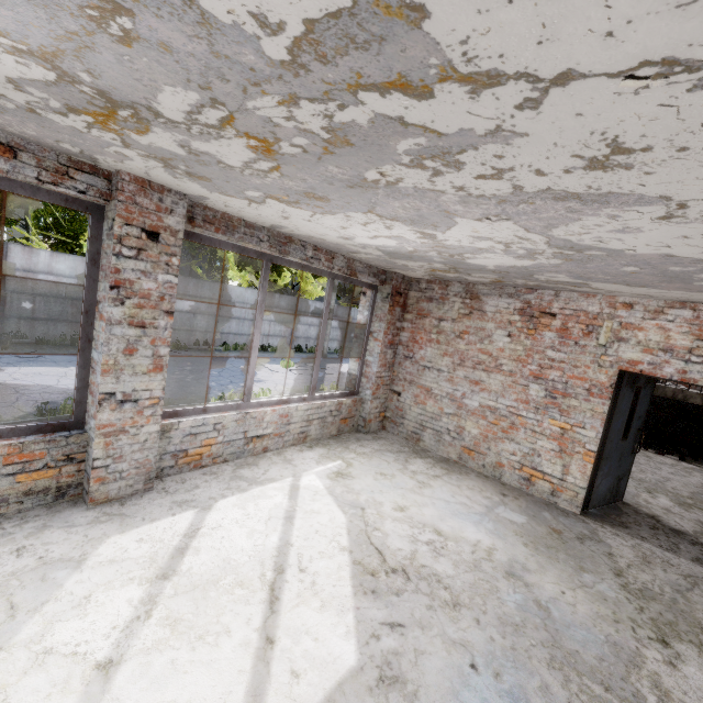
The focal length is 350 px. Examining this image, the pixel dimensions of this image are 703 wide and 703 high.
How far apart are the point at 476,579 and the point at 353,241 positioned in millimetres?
3932

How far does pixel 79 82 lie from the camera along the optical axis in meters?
1.71

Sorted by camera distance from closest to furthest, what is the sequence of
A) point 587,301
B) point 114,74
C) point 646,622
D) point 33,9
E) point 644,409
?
1. point 33,9
2. point 114,74
3. point 646,622
4. point 587,301
5. point 644,409

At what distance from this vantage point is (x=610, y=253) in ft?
9.70

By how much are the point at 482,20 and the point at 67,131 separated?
2.76 m

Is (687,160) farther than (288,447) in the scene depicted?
No

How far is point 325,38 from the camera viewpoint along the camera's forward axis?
115cm

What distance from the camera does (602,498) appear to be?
554 centimetres

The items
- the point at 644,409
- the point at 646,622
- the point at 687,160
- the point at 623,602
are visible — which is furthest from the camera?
the point at 644,409

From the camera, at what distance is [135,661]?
2168mm

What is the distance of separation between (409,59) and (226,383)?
13.2 metres

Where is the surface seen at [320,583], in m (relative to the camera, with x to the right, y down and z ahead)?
(-0.27, 2.00, 3.03)

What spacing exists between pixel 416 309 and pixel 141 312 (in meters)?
4.86

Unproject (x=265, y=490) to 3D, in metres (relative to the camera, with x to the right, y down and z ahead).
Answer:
(-1.06, 1.71, 4.32)

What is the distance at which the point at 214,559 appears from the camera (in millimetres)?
3088

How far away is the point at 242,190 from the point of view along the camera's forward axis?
10.0 ft

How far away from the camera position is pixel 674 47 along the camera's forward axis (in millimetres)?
952

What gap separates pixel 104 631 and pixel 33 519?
1.56 m

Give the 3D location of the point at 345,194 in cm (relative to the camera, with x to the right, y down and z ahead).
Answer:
(-5, -119, 268)

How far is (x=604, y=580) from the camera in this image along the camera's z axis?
3.76 meters

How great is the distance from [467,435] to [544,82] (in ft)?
19.0

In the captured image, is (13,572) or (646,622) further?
(646,622)

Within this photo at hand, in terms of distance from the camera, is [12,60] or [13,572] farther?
[13,572]
